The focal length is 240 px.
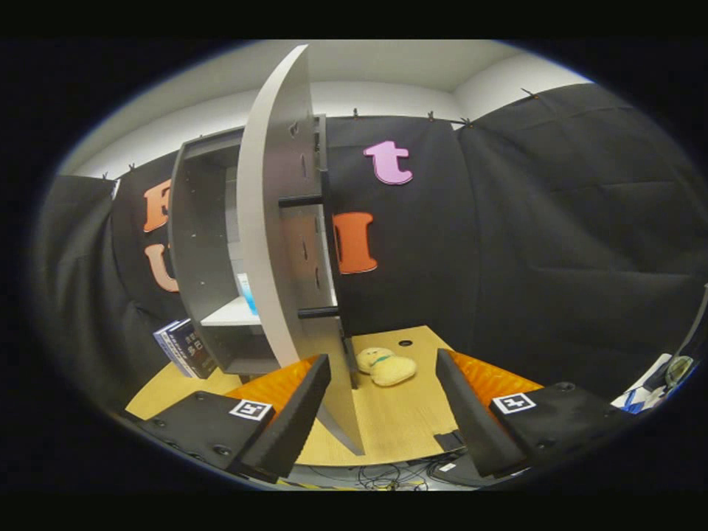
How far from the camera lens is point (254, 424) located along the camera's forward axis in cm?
6.1

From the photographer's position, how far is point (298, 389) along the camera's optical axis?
0.102 meters

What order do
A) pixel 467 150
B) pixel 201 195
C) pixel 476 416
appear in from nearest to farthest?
pixel 476 416, pixel 201 195, pixel 467 150

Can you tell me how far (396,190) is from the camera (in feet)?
3.414

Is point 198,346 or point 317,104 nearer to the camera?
point 198,346

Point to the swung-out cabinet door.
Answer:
(273, 214)

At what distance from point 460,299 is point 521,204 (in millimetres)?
612

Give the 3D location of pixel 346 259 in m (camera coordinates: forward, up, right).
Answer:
(1.059, 0.032, -0.031)

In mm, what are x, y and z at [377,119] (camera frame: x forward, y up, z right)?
(1002, 849, 93)

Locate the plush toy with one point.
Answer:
(385, 366)

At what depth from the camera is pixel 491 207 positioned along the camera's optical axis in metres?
0.997

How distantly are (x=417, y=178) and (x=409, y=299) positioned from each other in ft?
2.155

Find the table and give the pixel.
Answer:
[403,424]

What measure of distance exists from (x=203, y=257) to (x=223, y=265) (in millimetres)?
122

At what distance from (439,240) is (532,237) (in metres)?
0.433

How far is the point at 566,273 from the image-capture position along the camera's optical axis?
0.681m

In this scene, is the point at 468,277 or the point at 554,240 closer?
the point at 554,240

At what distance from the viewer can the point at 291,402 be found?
0.087 meters

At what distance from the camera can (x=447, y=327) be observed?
1136 mm

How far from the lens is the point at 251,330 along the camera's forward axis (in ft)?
2.705
